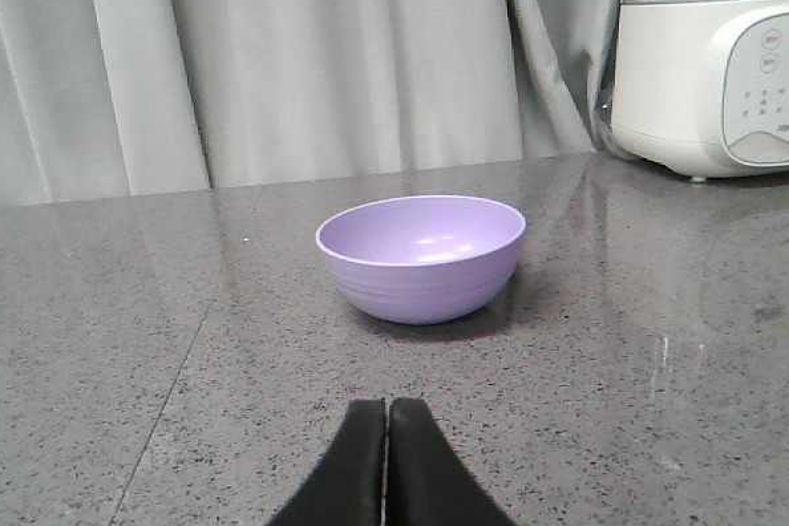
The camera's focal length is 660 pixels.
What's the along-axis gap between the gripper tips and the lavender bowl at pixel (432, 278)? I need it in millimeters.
Roughly 240 mm
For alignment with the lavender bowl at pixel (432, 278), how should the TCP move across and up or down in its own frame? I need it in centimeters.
2.7 cm right; 5.7 cm down
